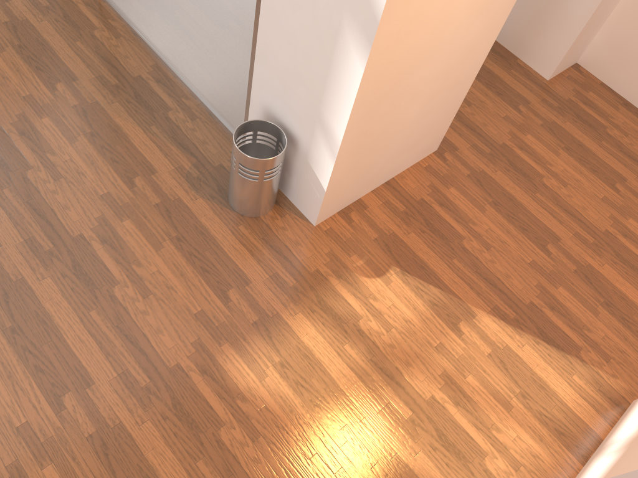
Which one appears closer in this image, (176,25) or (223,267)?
(223,267)

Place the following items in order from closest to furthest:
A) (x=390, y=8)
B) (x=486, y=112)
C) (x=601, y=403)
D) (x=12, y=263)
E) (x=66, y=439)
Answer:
1. (x=390, y=8)
2. (x=66, y=439)
3. (x=12, y=263)
4. (x=601, y=403)
5. (x=486, y=112)

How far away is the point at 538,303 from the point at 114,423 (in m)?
2.10

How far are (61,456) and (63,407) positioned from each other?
183 millimetres

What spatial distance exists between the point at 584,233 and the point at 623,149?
0.89 meters

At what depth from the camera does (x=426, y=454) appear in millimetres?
2333

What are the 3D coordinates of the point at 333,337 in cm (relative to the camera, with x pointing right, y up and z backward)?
(6, -45, -255)

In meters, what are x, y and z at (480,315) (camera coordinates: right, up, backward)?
(0.81, -0.38, -2.76)

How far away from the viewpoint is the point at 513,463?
2.38 metres

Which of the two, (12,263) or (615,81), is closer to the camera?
(12,263)

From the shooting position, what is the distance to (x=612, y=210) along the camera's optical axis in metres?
3.35

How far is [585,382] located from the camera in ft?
8.74

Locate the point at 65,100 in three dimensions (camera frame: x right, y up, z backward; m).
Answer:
(-1.39, 0.76, -3.02)

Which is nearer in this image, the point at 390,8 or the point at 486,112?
the point at 390,8

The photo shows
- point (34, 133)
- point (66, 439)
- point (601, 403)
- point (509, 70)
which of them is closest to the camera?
point (66, 439)

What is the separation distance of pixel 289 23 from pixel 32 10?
6.73 feet

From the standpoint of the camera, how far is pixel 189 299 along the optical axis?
2.52 m

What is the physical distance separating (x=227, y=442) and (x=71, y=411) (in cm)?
62

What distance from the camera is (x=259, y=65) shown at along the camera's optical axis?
253cm

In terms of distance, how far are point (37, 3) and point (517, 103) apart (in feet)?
10.3

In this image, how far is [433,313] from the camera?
2.72 metres

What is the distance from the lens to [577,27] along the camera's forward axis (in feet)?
11.9

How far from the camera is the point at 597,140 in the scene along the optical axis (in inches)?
145
